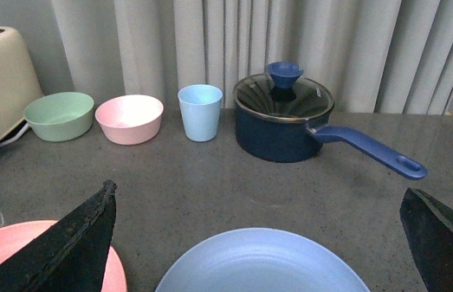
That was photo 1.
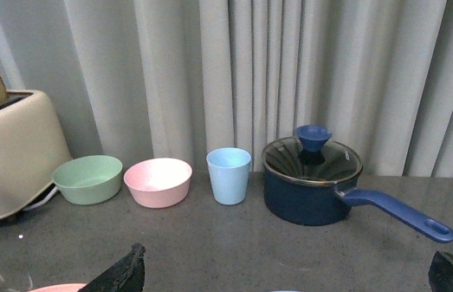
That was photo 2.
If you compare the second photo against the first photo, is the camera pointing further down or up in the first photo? Down.
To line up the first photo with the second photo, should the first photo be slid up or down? Down.
